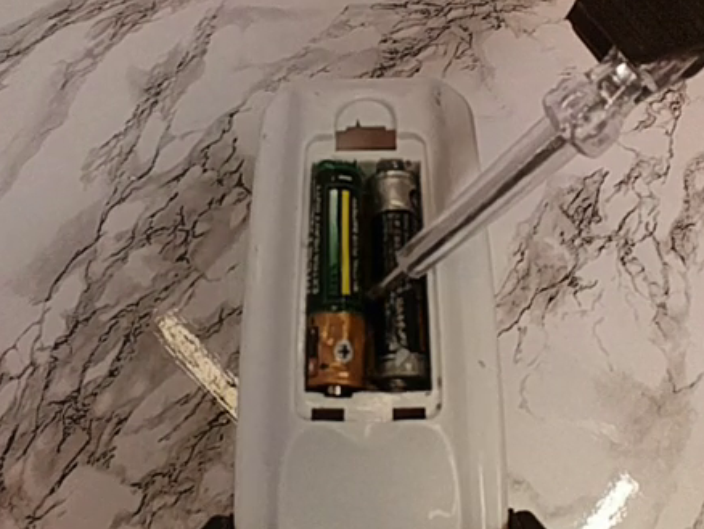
distance from the point at [646, 344] to the remote control @ [370, 508]: 178 millimeters
farther from lens, the remote control @ [370, 508] or the point at [0, 256]: the point at [0, 256]
the point at [579, 185] compared to the point at [646, 344], nearer: the point at [646, 344]
